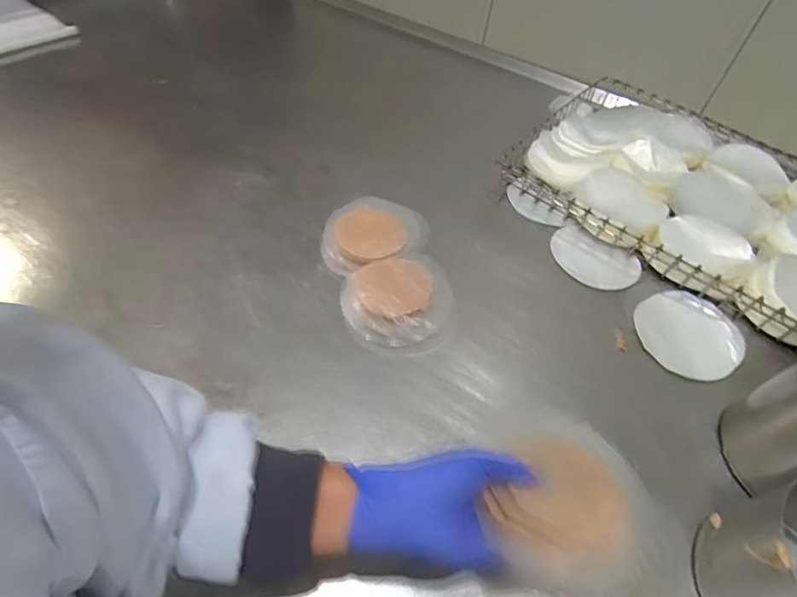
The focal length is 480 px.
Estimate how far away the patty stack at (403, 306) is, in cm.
56.9
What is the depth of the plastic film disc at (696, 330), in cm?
59.9
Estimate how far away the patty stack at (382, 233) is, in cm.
63.3
